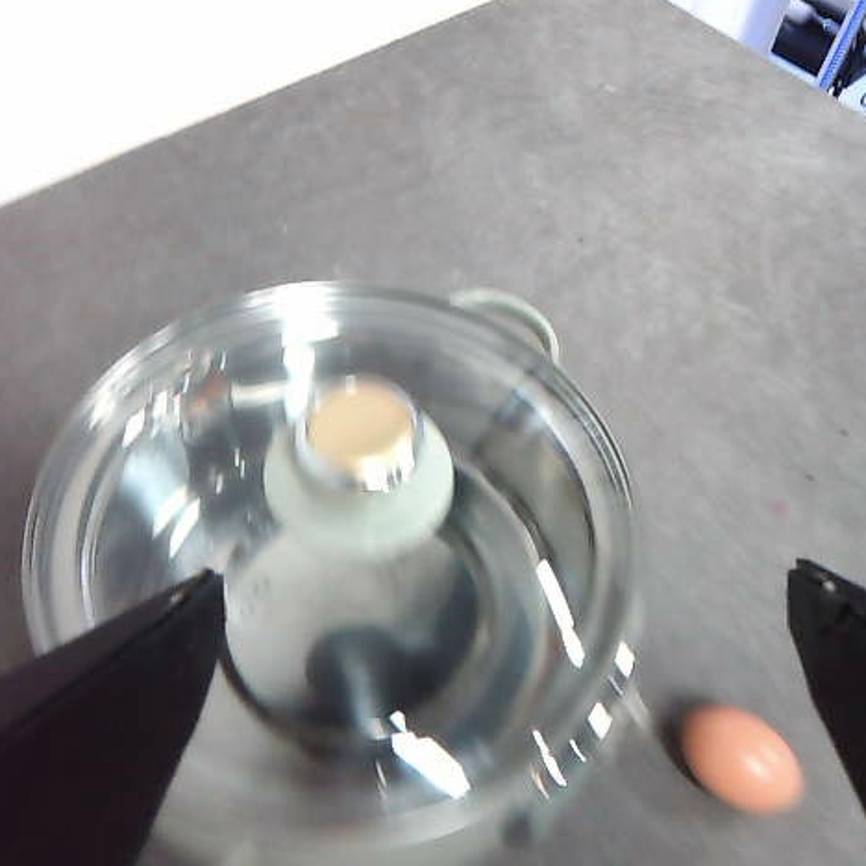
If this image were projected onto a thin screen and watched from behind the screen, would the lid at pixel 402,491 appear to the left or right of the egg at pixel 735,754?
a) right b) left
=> a)
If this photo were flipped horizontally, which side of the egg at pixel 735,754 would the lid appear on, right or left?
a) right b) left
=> a)
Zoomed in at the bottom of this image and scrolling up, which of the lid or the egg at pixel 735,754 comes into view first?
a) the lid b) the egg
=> b)
